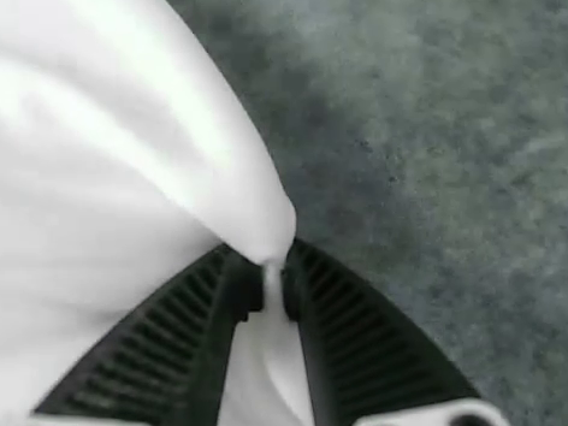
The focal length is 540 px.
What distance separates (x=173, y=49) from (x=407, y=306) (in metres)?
0.090

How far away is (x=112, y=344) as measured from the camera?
3.82 inches

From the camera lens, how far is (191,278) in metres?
0.116

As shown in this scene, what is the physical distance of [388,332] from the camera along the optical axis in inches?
3.93

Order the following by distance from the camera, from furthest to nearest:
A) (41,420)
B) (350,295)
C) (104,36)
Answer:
(104,36), (350,295), (41,420)

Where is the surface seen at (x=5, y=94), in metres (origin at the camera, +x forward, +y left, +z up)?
(0.140, 0.070, 0.030)

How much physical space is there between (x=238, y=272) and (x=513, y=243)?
0.245 feet

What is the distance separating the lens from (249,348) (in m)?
0.135

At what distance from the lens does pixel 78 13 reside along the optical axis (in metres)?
0.137

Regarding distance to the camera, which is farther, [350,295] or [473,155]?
[473,155]

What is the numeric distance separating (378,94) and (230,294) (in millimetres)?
69

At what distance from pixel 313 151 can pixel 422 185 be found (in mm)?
31

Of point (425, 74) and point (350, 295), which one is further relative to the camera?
point (425, 74)

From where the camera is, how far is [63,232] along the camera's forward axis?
0.142m

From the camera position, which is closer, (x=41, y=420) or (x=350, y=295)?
(x=41, y=420)

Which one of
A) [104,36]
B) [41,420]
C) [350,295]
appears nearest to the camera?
[41,420]

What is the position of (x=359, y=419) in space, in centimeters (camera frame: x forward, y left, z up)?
(8.2, -1.1, -3.0)

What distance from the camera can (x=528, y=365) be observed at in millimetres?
143

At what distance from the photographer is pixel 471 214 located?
14.6cm

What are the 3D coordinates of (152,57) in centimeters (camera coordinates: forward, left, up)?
(13.5, 3.3, 3.9)

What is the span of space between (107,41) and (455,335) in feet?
0.384

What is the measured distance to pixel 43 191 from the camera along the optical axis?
141mm

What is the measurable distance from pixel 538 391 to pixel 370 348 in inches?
2.83
